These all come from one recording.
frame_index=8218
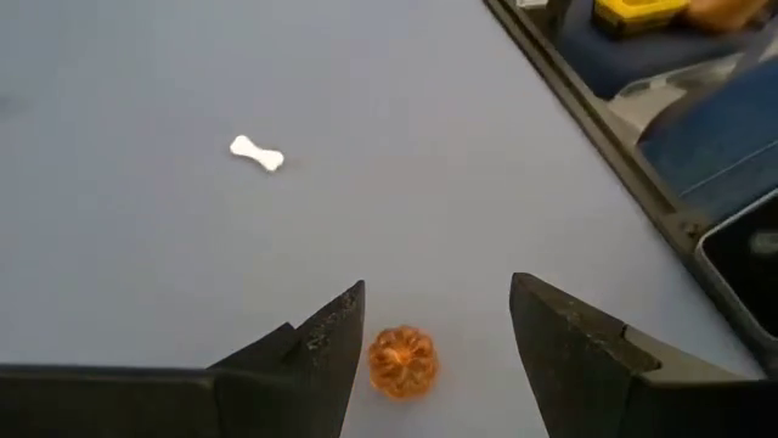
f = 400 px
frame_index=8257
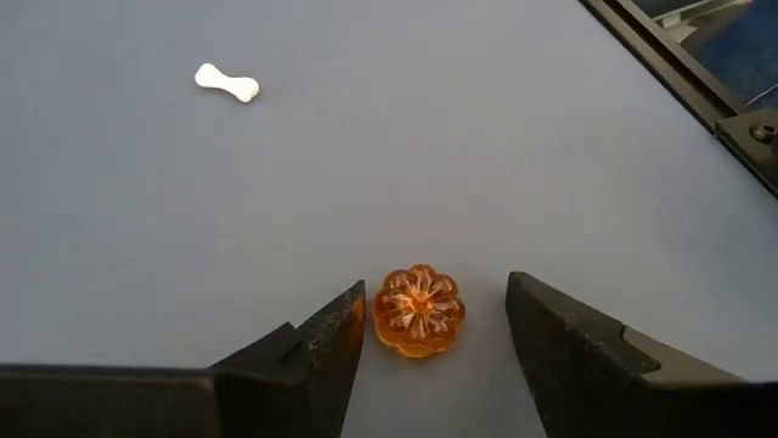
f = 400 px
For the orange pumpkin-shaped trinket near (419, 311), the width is 2.2cm.
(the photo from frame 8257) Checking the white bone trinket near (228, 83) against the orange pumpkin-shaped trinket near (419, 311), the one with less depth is the orange pumpkin-shaped trinket.
